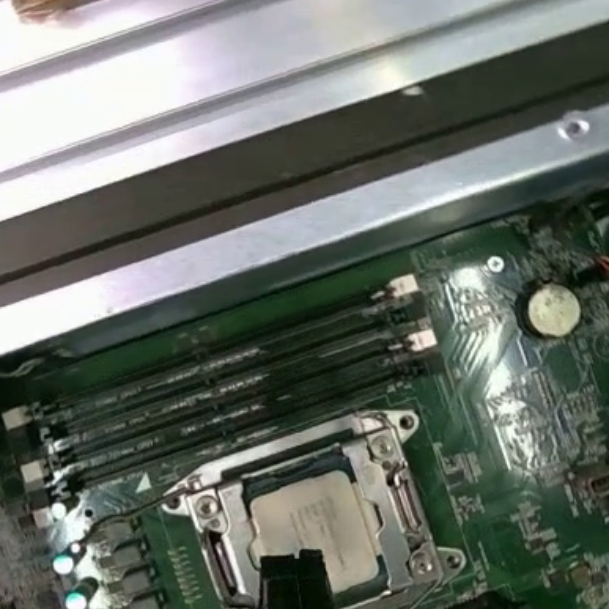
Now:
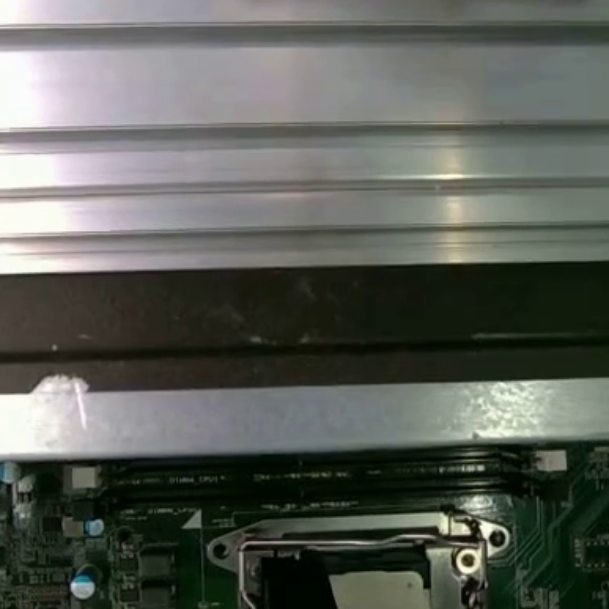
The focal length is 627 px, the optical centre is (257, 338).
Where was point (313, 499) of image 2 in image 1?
[238, 435]
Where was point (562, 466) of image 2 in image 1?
[432, 341]
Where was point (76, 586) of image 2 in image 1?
[57, 564]
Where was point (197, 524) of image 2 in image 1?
[147, 485]
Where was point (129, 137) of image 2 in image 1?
[2, 179]
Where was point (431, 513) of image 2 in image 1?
[342, 418]
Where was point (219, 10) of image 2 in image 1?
[44, 45]
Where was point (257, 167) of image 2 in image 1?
[119, 170]
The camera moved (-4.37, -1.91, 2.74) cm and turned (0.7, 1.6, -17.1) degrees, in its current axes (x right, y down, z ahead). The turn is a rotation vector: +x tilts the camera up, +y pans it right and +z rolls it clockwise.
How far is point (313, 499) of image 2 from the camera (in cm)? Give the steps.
In image 1: (238, 435)
Lens distortion: small
Without the rotation = (238, 435) rotated by (-0.7, -1.6, 17.1) degrees = (192, 430)
Parallax in x = 192 − 313 = -121 px
Pixels from centre = 192 − 257 = -65 px
Depth = (focal length × move right − pixels from centre × move ahead) / parallax = (627 × (-4.37) − (-65) × 2.74) / (-121) = (-2739.99 − (-178.1)) / (-121) = -2561.89 / (-121) = 21.2 cm
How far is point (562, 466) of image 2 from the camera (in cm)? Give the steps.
In image 1: (432, 341)
Lens distortion: small
Without the rotation = (432, 341) rotated by (-0.7, -1.6, 17.1) degrees = (404, 397)
Parallax in x = 404 − 562 = -158 px
Pixels from centre = 404 − 257 = 147 px
Depth = (focal length × move right − pixels from centre × move ahead) / parallax = (627 × (-4.37) − 147 × 2.74) / (-158) = (-2739.99 − 402.78) / (-158) = -3142.77 / (-158) = 19.9 cm
